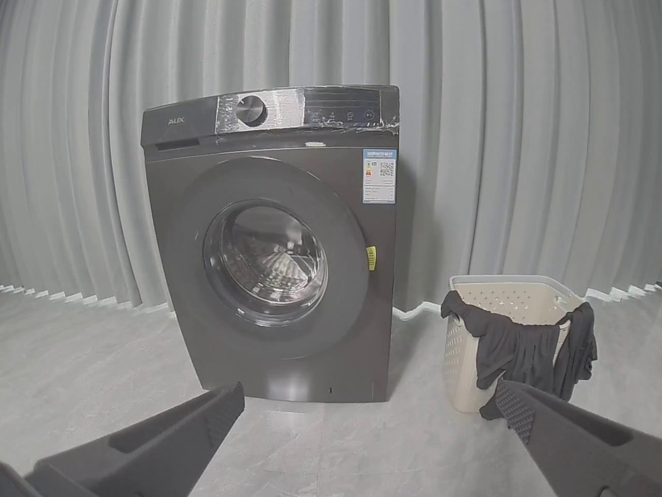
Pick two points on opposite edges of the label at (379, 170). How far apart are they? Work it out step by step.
True span: about 11.1 cm
Endpoints: (379, 203), (380, 148)
Apparent span = sqrt((380 - 379)^2 + (203 - 148)^2) = 55 px
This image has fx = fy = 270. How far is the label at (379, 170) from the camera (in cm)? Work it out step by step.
Distance = focal length * true span / apparent span = 270 * 11.1 / 55 = 54.5 cm
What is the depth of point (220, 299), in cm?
61.0
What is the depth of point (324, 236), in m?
0.55
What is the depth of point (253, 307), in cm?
66.5
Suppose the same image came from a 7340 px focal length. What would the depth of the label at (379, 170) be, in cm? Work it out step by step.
Distance = focal length * true span / apparent span = 7340 * 11.1 / 55 = 1481.3 cm
